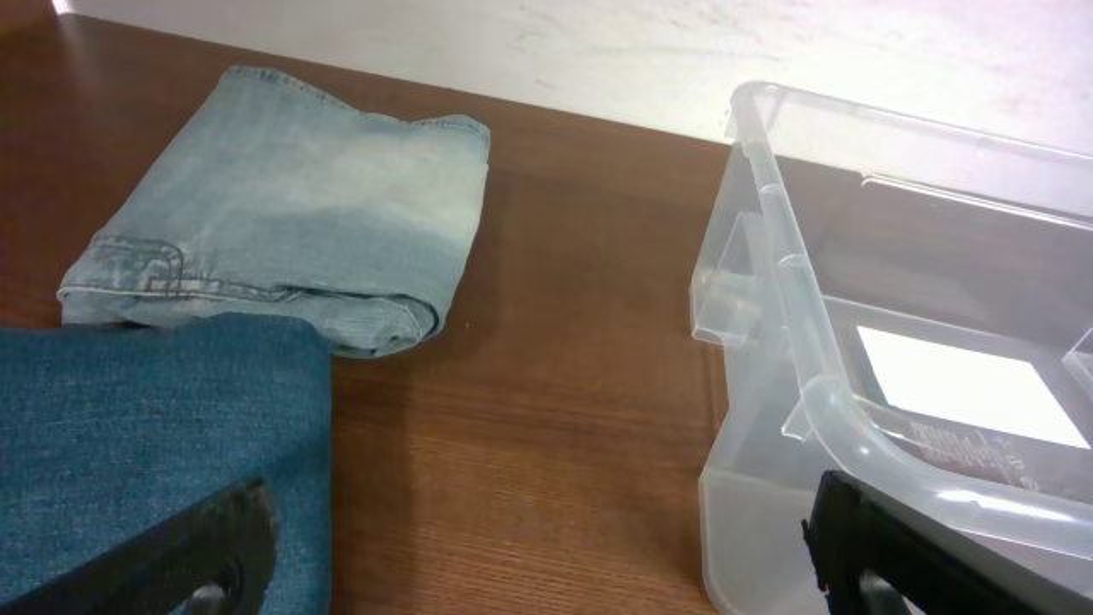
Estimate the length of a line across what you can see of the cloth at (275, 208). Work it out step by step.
Real size ≈ 18.6 cm
Opposite edges: (134, 192), (473, 232)
Size in the image = √((473 - 134)² + (232 - 192)²) = 341 px
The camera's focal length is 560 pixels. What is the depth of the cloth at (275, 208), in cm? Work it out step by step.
Distance from the camera = focal length × real size / size in the image = 560 × 18.6 / 341 = 30.5 cm
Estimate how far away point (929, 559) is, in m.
0.067
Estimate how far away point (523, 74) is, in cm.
57.7
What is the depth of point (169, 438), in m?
0.188
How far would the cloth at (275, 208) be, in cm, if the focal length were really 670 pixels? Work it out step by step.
Distance from the camera = focal length × real size / size in the image = 670 × 18.6 / 341 = 36.5 cm
